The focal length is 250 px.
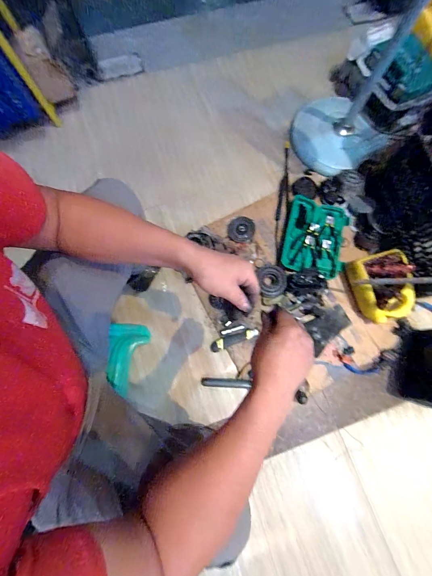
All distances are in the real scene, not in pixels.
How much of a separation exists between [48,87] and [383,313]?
147.4cm

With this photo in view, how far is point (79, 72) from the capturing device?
1.078 meters

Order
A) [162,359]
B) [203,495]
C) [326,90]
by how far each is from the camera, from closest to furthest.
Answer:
[203,495]
[162,359]
[326,90]

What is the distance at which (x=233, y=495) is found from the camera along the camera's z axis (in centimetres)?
27.6

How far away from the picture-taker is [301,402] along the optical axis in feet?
2.586

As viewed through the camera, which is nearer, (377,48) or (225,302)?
(225,302)

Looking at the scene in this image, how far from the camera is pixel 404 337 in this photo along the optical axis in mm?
856

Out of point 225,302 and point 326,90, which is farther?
point 326,90

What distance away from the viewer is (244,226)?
948mm

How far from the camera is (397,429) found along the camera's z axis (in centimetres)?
81.1

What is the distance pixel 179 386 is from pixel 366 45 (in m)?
1.546

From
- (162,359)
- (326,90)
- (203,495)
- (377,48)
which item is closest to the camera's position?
(203,495)

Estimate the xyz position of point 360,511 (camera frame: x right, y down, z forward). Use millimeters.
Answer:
(425, 657, 742)

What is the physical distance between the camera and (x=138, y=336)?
79.6 cm

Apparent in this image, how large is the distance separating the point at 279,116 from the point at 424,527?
5.037 ft

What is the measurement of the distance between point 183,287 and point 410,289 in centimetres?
75.5

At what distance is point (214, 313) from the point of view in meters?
0.880

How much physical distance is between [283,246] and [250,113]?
24.64 inches

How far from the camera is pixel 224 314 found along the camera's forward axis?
0.872 m

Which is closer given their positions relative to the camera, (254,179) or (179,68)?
(254,179)

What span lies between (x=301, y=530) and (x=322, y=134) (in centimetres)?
138.5

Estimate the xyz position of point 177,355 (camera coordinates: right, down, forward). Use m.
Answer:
(-0.130, 0.229, 0.860)

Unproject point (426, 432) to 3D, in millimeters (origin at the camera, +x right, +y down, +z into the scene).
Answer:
(669, 460, 806)
